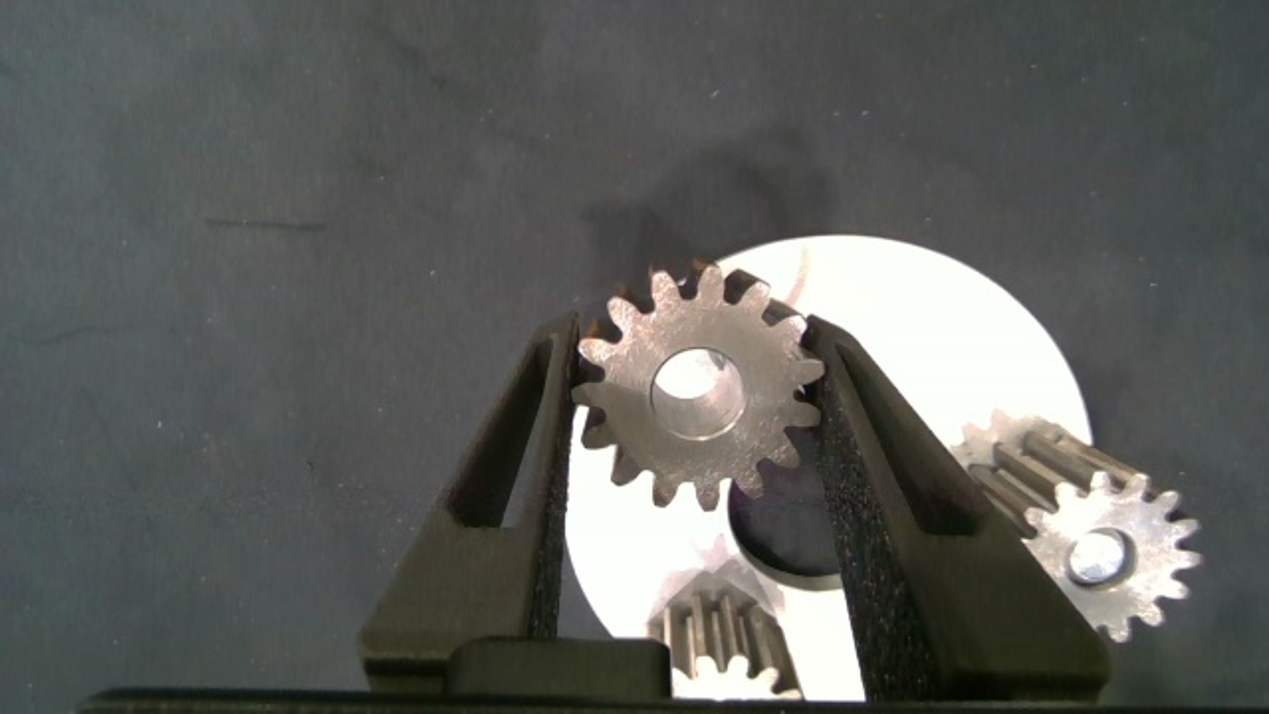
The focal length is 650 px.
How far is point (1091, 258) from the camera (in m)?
0.163
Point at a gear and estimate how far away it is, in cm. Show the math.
Position in the image: (694, 435)
Endpoints: (689, 481), (708, 264)
Span in pixels = √((708 − 689)² + (481 − 264)²) = 218 px
True span ≈ 3.8 cm
Distance from the camera = focal length × true span / span in pixels = 650 × 3.8 / 218 = 11.3 cm
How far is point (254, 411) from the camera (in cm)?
17.6
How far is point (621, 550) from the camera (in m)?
0.175
